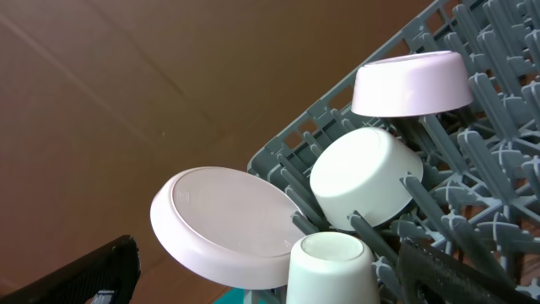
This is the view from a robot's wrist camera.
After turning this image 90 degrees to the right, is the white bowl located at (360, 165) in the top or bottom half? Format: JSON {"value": "bottom"}
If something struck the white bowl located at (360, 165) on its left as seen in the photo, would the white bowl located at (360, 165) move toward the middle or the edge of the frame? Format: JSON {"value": "the edge"}
